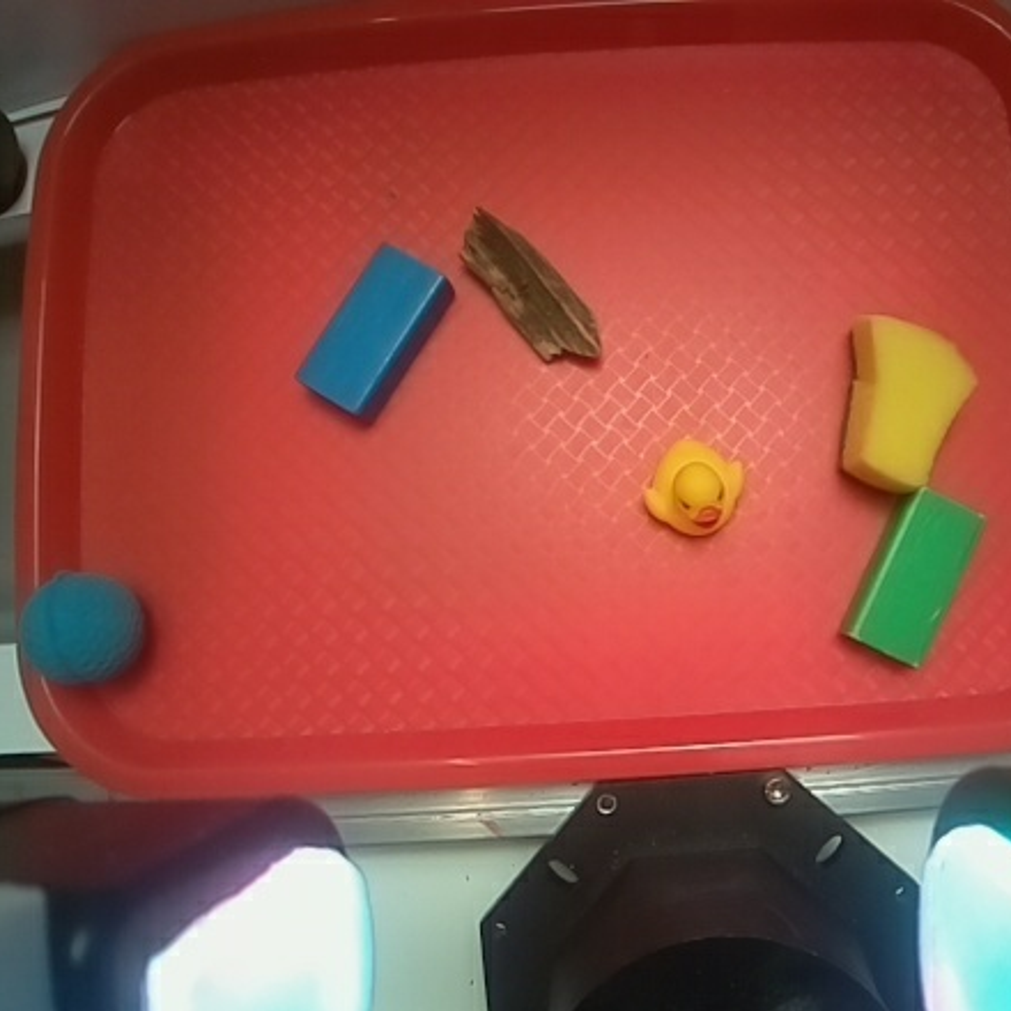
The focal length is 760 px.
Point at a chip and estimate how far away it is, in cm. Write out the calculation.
Location: (534, 288)
Endpoints: (471, 221), (588, 362)
Apparent size = sqrt((588 - 471)^2 + (362 - 221)^2) = 183 px
Actual size: about 7.0 cm
Distance = focal length * actual size / apparent size = 760 * 7.0 / 183 = 29.1 cm
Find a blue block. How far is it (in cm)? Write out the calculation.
Location: (375, 332)
Endpoints: (329, 404), (422, 264)
Apparent size = sqrt((422 - 329)^2 + (404 - 264)^2) = 168 px
Actual size: about 6.2 cm
Distance = focal length * actual size / apparent size = 760 * 6.2 / 168 = 28.0 cm
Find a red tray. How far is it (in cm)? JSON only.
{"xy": [568, 745], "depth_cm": 26.8}
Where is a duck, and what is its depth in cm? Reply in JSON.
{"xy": [697, 490], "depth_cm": 27.2}
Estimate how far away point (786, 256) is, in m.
0.29
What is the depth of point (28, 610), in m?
0.27
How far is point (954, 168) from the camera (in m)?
0.29
